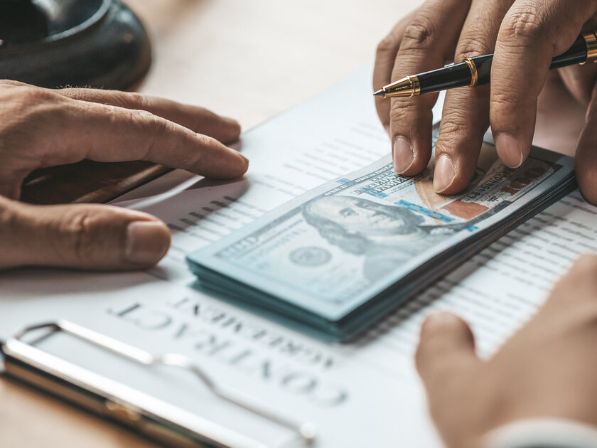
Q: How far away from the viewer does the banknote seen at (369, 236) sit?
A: 0.404 meters.
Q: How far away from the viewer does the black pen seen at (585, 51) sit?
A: 0.469 meters.
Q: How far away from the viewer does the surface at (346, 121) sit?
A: 0.499 meters.
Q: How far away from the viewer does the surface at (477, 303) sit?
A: 0.385 meters.
